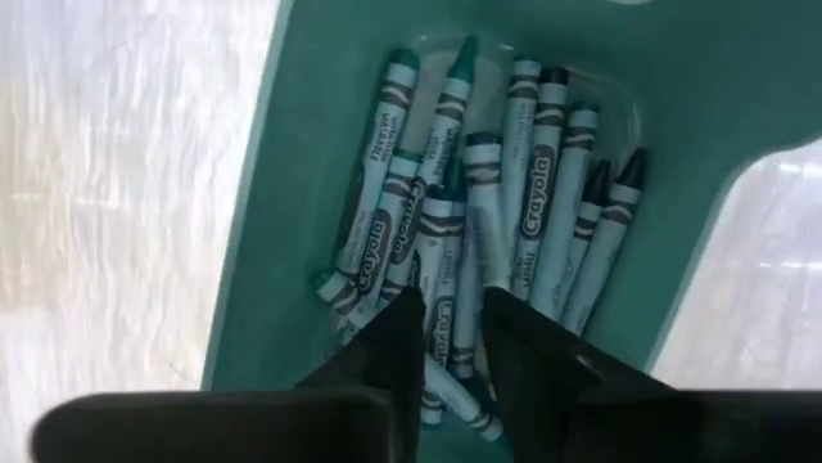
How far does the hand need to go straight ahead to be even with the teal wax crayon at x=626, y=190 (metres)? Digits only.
0.024
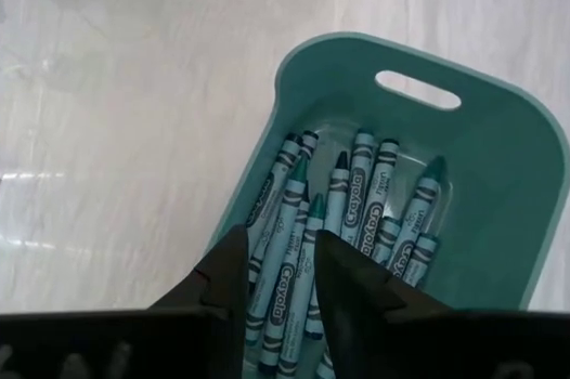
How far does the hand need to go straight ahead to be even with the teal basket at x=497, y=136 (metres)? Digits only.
0.037
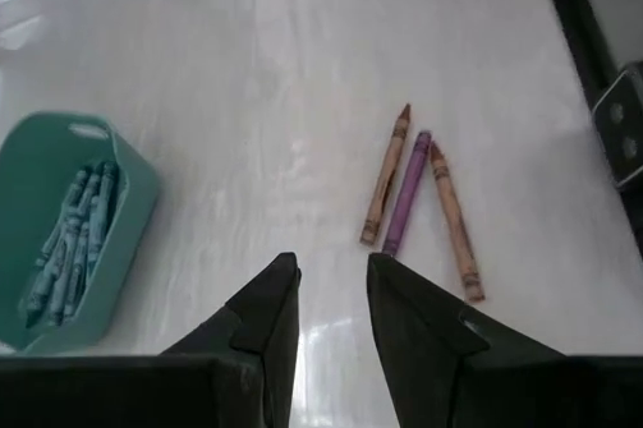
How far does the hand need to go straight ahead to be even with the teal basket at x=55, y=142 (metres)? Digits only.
0.202
